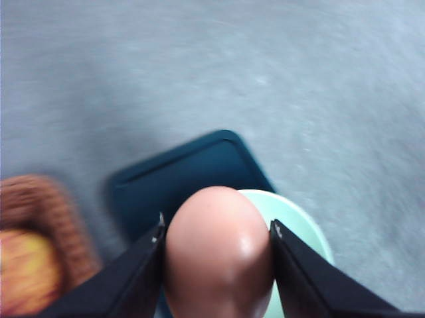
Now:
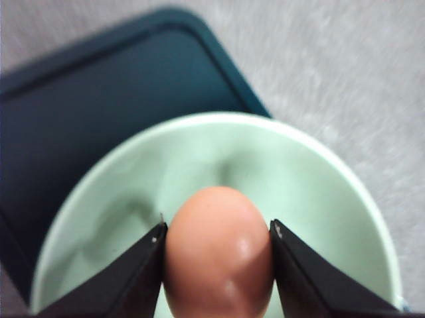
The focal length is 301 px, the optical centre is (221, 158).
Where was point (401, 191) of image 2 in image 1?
[354, 242]
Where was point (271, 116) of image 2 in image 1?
[275, 192]
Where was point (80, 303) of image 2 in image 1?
on the gripper
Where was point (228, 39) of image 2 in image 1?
[253, 147]
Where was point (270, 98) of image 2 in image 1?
[276, 181]
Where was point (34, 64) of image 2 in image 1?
[154, 158]
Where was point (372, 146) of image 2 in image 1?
[336, 212]
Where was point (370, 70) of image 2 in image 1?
[336, 167]
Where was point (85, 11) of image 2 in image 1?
[178, 130]
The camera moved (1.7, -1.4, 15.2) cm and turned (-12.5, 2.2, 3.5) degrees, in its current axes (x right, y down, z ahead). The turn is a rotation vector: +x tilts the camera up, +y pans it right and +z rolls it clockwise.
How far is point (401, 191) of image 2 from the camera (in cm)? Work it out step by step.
In image 1: (354, 242)
Lens distortion: small
With the camera's turn undone = (354, 242) rotated by (12.5, -2.2, -3.5) degrees = (339, 166)
Shift in x = 339 - 401 = -62 px
Pixels from centre = 339 - 221 = 118 px
Depth = (focal length * move right - pixels from centre * move ahead) / shift = (301 * 1.7 - 118 * 15.2) / (-62) = (511.7 - 1793.6) / (-62) = -1281.9 / (-62) = 20.7 cm
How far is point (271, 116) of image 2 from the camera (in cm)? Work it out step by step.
In image 1: (275, 192)
Lens distortion: small
With the camera's turn undone = (275, 192) rotated by (12.5, -2.2, -3.5) degrees = (263, 123)
Shift in x = 263 - 271 = -8 px, too small to triangulate
Depth ≈ 19.4 cm
